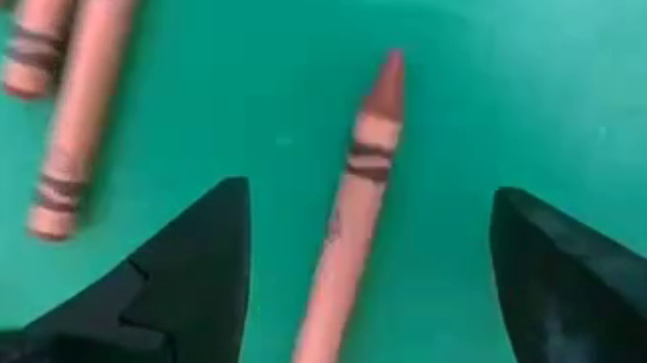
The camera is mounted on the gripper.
pointing line of jaws within 1 in of the brown crayon at pixel <380, 121>
(a) Yes (b) No
(a) Yes
